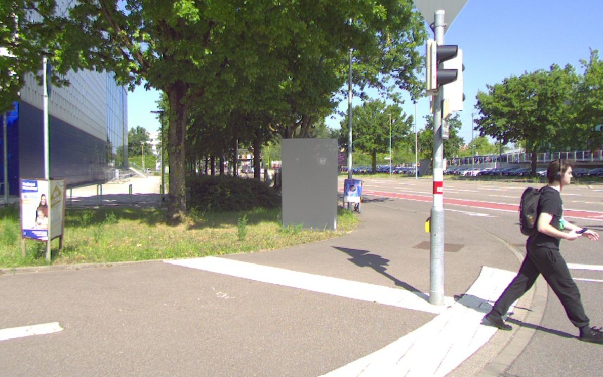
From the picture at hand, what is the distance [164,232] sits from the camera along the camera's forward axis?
11955mm

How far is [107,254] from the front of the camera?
7.97m

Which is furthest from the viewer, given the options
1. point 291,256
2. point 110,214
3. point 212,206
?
point 212,206

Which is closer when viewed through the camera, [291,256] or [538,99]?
[291,256]

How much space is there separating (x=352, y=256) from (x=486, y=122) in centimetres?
4974

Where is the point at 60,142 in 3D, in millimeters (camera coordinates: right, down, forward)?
(-17117, -3138, 33767)

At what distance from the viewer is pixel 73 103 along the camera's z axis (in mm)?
38670

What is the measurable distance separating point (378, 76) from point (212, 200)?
10476 millimetres

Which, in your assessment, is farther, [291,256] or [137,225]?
[137,225]

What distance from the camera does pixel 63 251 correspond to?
7.56 meters

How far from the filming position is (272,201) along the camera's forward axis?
19981 mm

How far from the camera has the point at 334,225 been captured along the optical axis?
511 inches

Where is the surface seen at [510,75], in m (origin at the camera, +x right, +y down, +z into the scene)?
(20.52, -10.85, 53.51)

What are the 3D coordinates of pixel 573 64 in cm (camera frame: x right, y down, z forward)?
(2689, -1194, 5447)

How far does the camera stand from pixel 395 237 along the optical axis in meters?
12.1

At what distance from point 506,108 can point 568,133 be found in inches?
243

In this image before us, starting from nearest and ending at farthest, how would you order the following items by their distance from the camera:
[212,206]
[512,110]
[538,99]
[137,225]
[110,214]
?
[137,225], [110,214], [212,206], [538,99], [512,110]

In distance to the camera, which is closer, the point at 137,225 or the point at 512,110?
the point at 137,225

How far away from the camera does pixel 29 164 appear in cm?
2544

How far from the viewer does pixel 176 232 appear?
1199 centimetres

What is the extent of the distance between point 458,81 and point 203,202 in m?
13.3

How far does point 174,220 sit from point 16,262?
7356mm

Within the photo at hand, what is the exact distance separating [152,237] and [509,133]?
55.7 m
